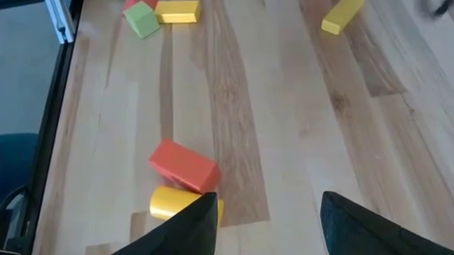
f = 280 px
**Judging sizes from this photo as if everything were the same distance away, would you underestimate or overestimate the size of the yellow block at 173,11 relative to the yellow cylinder at 171,199?**
underestimate

**With only the camera's flash lighting them and equally reflective surfaces, which should I tell someone will look dimmer, the yellow block at 173,11 or the yellow cylinder at 171,199?**
the yellow block

**In the camera's view, which direction should the gripper travel to get farther from the green block at 140,15, left or right?**
right

**If the gripper moved left, as seen from its wrist camera, would that carry it toward the red block at 179,163?**
yes

